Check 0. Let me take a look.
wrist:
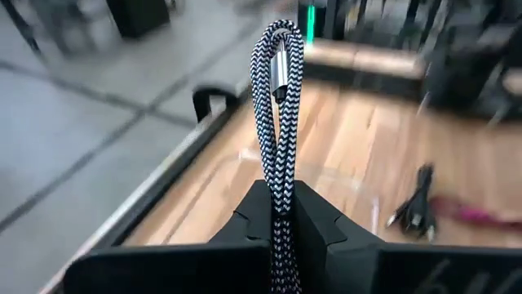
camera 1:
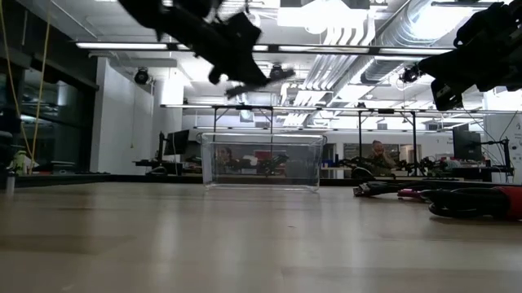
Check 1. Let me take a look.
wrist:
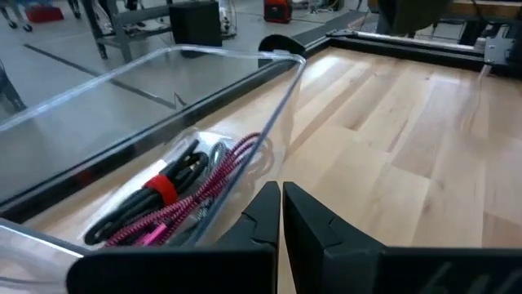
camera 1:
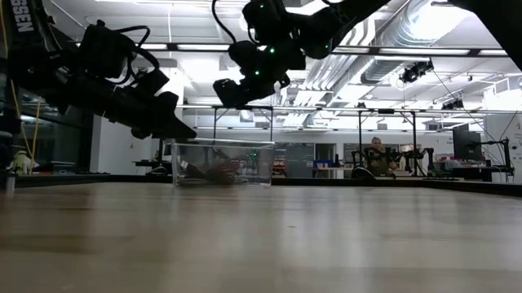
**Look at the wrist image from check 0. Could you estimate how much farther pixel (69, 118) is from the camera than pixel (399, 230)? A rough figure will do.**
Approximately 1.7 metres.

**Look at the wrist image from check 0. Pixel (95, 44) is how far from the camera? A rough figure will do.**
Approximately 3.0 metres.

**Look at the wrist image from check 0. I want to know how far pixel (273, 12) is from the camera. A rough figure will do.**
Approximately 3.2 metres.

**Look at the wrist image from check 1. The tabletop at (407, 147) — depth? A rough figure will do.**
Approximately 0.3 metres.

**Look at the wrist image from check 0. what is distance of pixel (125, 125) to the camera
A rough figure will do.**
Approximately 1.9 metres.

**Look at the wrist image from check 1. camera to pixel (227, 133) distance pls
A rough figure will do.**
Approximately 0.3 metres.

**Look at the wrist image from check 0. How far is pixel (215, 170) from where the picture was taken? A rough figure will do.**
Approximately 0.4 metres.

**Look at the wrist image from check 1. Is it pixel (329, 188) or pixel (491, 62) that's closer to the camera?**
Pixel (329, 188).

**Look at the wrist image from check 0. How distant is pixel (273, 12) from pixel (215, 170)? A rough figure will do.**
Approximately 3.3 metres.

